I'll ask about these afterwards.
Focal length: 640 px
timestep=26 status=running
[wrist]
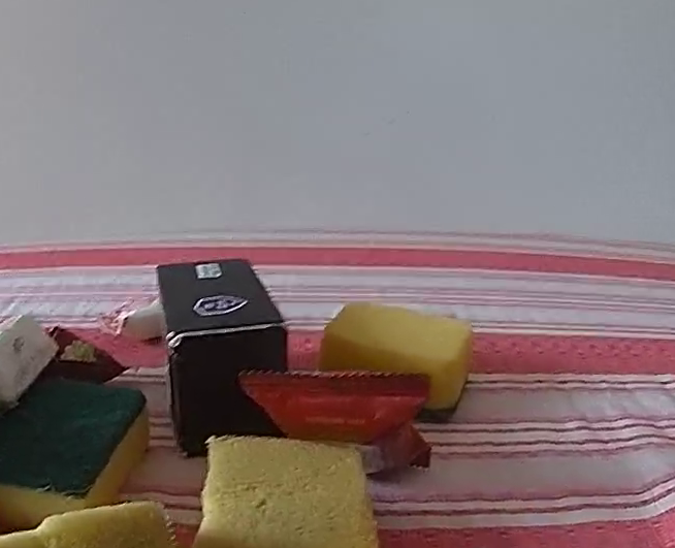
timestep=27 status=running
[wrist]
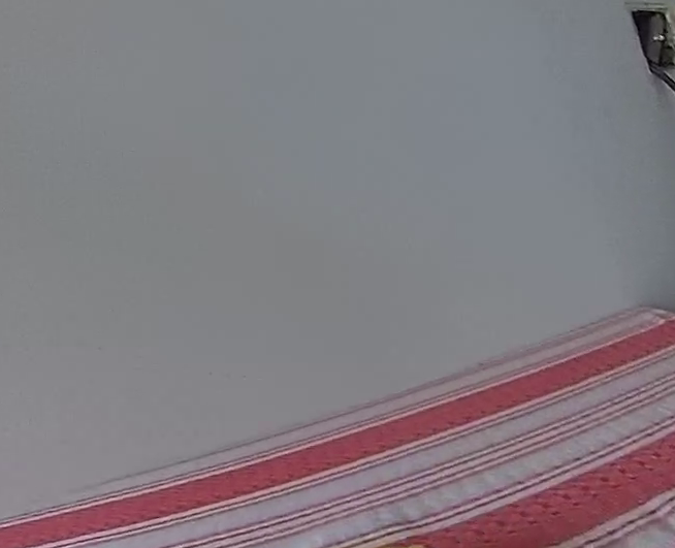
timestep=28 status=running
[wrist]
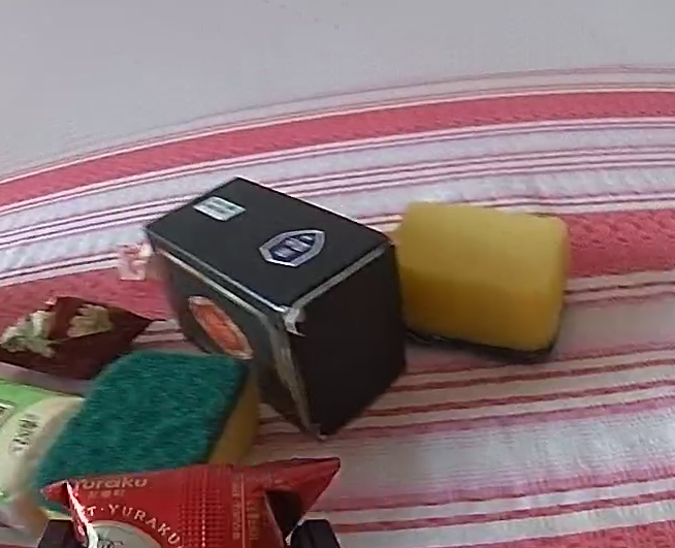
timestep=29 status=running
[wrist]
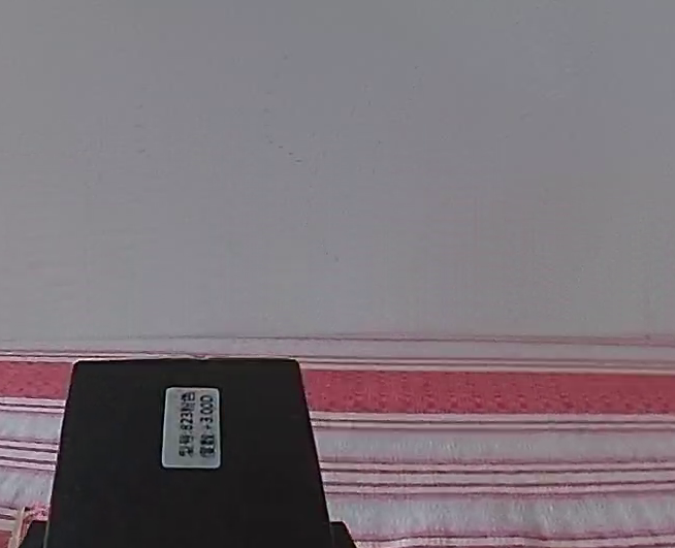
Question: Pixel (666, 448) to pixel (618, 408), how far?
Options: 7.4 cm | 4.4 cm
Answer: 4.4 cm

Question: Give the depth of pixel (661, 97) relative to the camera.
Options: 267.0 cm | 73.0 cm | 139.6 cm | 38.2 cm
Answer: 38.2 cm

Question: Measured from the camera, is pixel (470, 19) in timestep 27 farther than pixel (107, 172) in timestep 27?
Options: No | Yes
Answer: Yes

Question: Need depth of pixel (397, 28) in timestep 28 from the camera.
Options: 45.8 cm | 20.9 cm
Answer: 45.8 cm

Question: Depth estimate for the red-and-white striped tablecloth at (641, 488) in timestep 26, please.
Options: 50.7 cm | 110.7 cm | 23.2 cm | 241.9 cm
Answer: 23.2 cm

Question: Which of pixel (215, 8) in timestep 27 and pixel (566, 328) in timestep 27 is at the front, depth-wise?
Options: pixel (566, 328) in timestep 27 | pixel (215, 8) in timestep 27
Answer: pixel (215, 8) in timestep 27

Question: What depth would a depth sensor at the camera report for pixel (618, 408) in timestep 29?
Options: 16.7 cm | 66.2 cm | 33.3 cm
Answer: 33.3 cm

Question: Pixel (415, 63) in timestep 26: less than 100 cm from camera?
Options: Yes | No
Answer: Yes

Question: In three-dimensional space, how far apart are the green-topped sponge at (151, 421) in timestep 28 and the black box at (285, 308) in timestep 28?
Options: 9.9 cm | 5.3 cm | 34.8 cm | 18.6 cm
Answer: 5.3 cm

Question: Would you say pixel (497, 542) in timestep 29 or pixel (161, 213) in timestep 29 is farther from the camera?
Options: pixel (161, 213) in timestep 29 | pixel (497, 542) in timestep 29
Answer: pixel (161, 213) in timestep 29

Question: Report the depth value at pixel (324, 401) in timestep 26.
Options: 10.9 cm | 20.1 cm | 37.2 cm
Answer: 20.1 cm

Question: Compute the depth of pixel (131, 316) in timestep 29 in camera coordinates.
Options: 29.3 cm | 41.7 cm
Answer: 41.7 cm

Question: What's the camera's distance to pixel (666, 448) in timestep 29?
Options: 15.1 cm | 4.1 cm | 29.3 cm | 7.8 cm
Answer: 29.3 cm

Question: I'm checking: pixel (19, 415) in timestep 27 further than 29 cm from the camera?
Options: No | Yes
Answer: Yes

